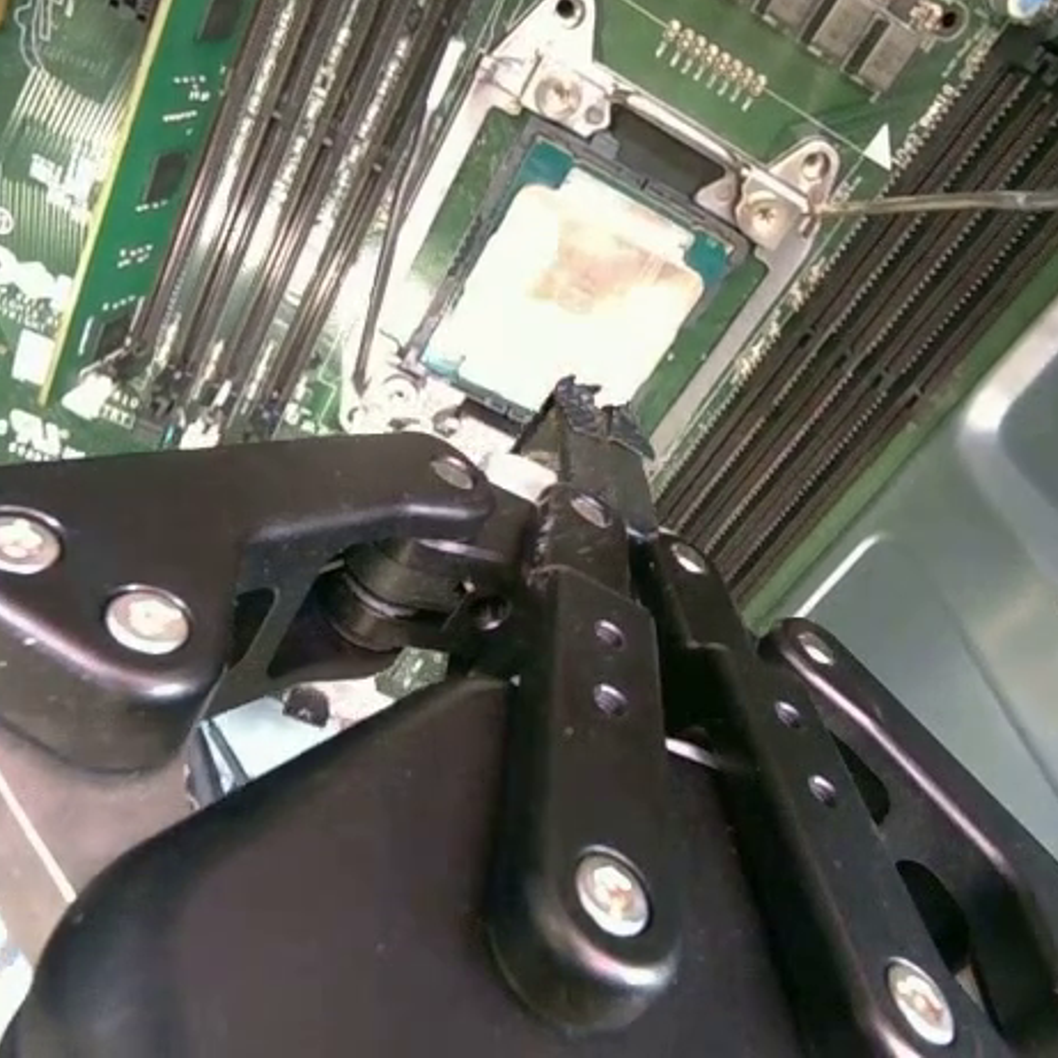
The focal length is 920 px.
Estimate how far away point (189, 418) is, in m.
0.193
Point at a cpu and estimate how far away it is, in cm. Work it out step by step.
Position in the image: (579, 278)
Opposite edges: (509, 401), (636, 202)
Size in the image = √((636 - 509)² + (401 - 202)²) = 236 px
Real size ≈ 4.9 cm
Depth = focal length × real size / size in the image = 920 × 4.9 / 236 = 19.1 cm
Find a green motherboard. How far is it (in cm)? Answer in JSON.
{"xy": [19, 175], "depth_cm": 17.8}
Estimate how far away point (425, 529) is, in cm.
10.6
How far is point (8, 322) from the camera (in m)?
0.195
